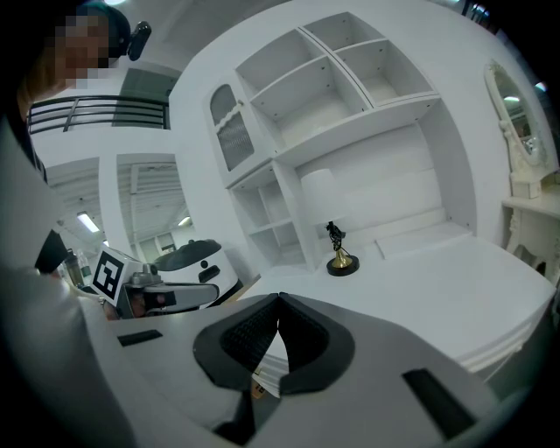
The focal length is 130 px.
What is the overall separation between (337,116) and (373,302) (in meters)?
0.784

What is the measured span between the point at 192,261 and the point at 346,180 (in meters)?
0.997

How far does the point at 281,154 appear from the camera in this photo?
47.2 cm

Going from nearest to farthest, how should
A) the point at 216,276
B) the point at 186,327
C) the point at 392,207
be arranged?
the point at 186,327 < the point at 392,207 < the point at 216,276

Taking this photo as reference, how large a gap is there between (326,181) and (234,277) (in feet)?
3.125

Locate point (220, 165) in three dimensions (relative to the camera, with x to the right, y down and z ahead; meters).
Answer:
(-0.304, -0.303, 0.610)

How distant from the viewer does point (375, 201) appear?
1.842 ft

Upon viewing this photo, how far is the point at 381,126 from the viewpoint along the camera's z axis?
393mm

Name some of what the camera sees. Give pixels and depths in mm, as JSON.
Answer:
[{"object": "lamp", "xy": [337, 245], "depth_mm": 472}]

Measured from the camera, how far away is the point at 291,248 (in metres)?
0.824

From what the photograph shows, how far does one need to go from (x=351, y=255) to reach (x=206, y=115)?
3.469 ft

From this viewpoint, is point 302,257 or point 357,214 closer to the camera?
point 357,214

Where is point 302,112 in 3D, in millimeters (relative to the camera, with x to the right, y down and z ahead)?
(118, -615, 588)

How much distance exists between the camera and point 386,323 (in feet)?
0.179

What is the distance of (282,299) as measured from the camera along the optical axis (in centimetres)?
9.6

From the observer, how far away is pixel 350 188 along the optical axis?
23.85 inches

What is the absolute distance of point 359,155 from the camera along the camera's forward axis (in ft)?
1.784

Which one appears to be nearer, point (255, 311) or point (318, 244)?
point (255, 311)
